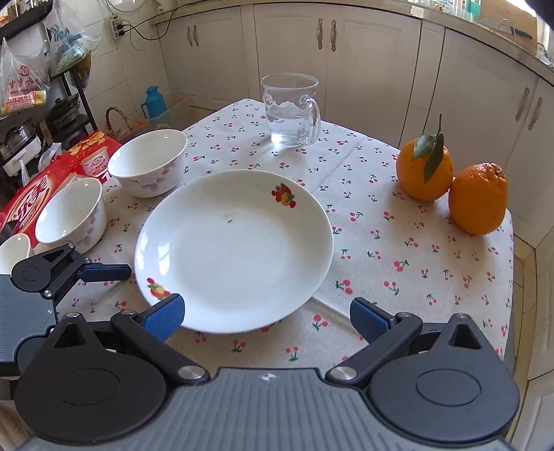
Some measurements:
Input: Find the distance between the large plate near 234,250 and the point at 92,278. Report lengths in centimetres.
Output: 14.5
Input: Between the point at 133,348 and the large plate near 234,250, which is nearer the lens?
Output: point at 133,348
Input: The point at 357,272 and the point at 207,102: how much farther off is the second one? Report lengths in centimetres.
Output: 124.5
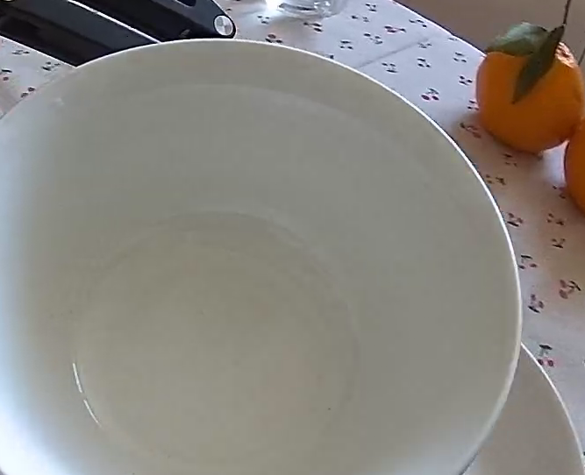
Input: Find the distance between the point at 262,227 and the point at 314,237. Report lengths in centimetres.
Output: 1.1
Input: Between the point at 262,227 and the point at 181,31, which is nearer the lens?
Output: point at 262,227
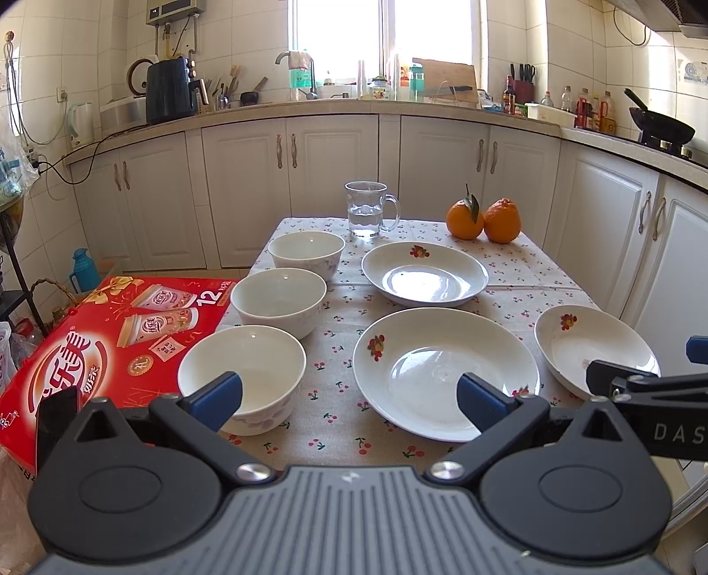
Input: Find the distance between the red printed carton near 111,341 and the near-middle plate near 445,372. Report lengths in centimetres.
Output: 45.7
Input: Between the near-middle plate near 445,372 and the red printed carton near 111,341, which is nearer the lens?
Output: near-middle plate
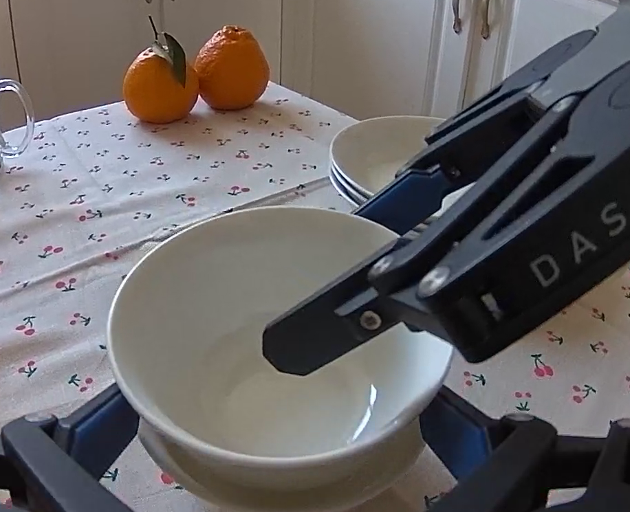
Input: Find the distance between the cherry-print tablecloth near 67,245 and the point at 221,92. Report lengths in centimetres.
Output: 26.6
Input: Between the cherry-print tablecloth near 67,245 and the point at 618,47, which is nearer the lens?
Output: point at 618,47
